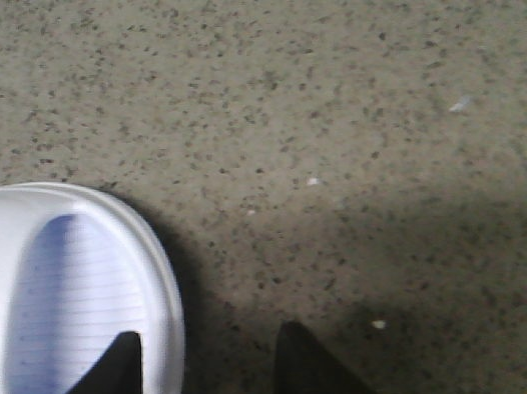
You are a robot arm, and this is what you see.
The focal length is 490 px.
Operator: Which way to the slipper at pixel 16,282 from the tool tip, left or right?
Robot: The slipper at pixel 16,282 is positioned to the gripper's left.
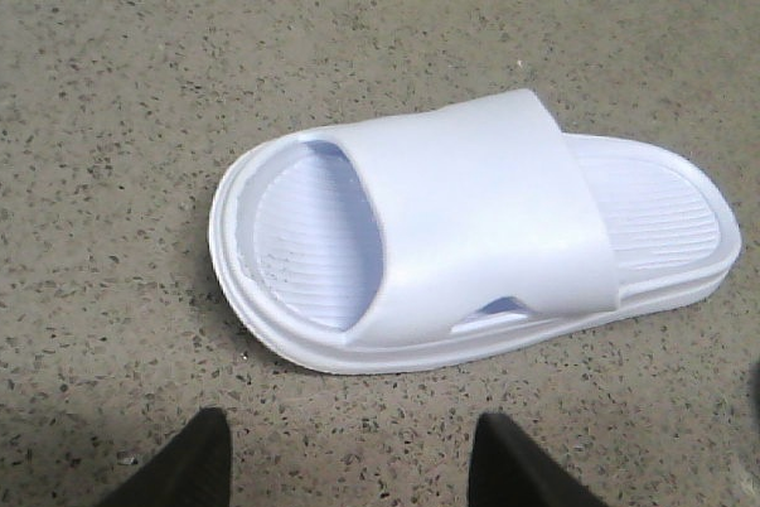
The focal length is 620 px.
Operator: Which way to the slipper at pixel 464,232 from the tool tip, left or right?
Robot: The slipper at pixel 464,232 is positioned to the gripper's right.
